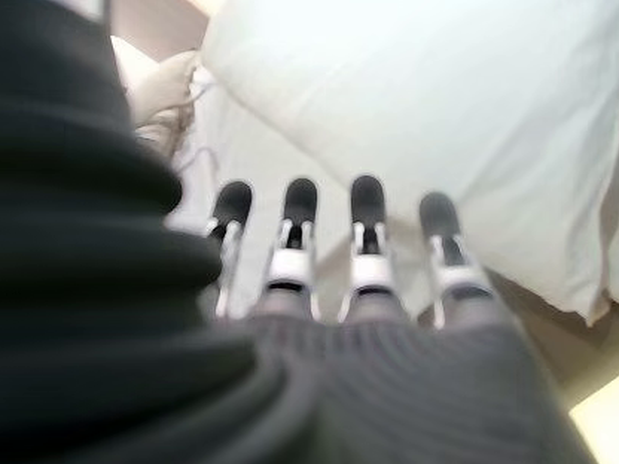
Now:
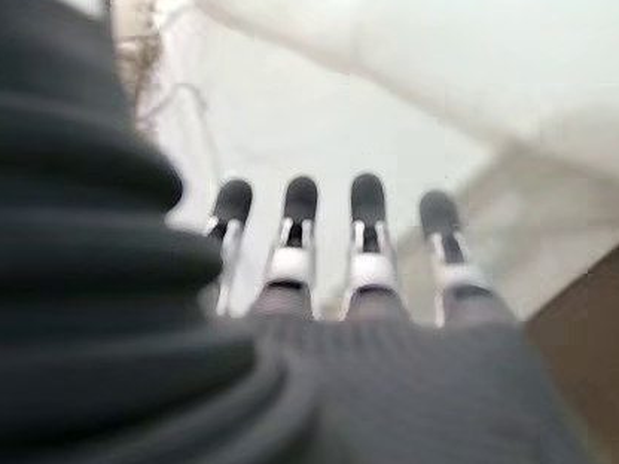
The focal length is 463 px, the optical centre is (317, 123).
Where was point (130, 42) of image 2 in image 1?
[169, 110]
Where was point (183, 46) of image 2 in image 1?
[209, 116]
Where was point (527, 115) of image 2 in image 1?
[388, 190]
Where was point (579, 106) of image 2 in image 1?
[409, 187]
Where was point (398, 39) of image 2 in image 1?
[326, 135]
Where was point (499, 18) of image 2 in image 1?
[373, 129]
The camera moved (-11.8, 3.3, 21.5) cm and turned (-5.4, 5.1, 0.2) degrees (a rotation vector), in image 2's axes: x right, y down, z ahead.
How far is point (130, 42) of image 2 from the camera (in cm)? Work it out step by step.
Match in image 1: (169, 110)
Lens distortion: small
Corrected for the turn = (169, 110) rotated by (5.4, -5.1, -0.2) degrees = (121, 65)
Shift in y = 65 - 42 = 23 px
Pixels from centre = 65 - 123 = -58 px
Depth = (focal length * move down - pixels from centre * move ahead) / shift = (463 * 3.3 - (-58) * 21.5) / 23 = (1527.9 - (-1247)) / 23 = 2774.9 / 23 = 120.6 cm
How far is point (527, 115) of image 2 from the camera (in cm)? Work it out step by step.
Match in image 1: (388, 190)
Lens distortion: small
Corrected for the turn = (388, 190) rotated by (5.4, -5.1, -0.2) degrees = (346, 145)
Shift in x = 346 - 527 = -181 px
Pixels from centre = 346 - 317 = 29 px
Depth = (focal length * move right - pixels from centre * move ahead) / shift = (463 * (-11.8) - 29 * 21.5) / (-181) = (-5463.4 - 623.5) / (-181) = -6086.9 / (-181) = 33.6 cm
